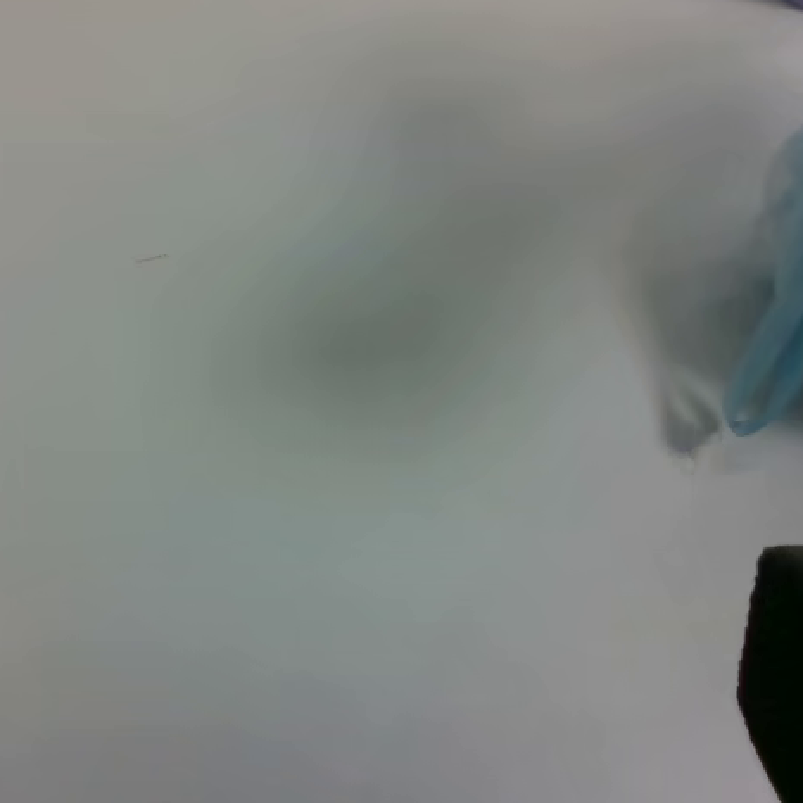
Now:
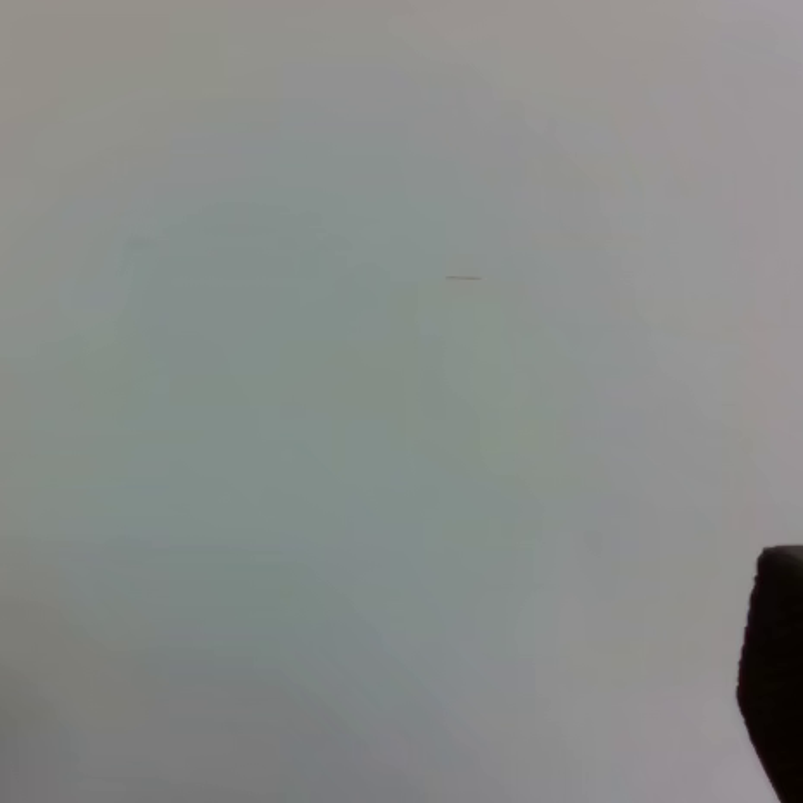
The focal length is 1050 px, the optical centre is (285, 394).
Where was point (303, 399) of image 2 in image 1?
[28, 430]
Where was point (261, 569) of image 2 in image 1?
[34, 614]
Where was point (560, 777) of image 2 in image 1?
[375, 707]
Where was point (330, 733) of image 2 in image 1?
[150, 750]
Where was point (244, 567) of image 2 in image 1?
[16, 619]
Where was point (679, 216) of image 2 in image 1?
[334, 146]
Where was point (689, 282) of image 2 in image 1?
[360, 206]
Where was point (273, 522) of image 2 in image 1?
[33, 563]
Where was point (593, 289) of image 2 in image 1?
[276, 237]
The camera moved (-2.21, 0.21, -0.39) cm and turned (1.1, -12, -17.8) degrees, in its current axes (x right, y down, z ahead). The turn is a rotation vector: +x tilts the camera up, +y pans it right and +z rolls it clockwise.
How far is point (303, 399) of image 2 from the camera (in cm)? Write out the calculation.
Same point in image 1: (28, 430)
Lens distortion: small
With the camera's turn undone = (28, 430) rotated by (-1.1, 12, 17.8) degrees = (248, 404)
Shift in x = 248 - 303 = -55 px
Pixels from centre = 248 - 285 = -37 px
Depth = (focal length · move right - pixels from centre · move ahead) / shift = (1050 · (-2.21) - (-37) · (-0.39)) / (-55) = (-2320.5 - 14.43) / (-55) = -2334.93 / (-55) = 42.5 cm
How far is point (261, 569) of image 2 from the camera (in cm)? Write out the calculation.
Same point in image 1: (34, 614)
Lens distortion: small
With the camera's turn undone = (34, 614) rotated by (-1.1, 12, 17.8) degrees = (199, 576)
Shift in x = 199 - 261 = -62 px
Pixels from centre = 199 - 285 = -86 px
Depth = (focal length · move right - pixels from centre · move ahead) / shift = (1050 · (-2.21) - (-86) · (-0.39)) / (-62) = (-2320.5 - 33.54) / (-62) = -2354.04 / (-62) = 38.0 cm
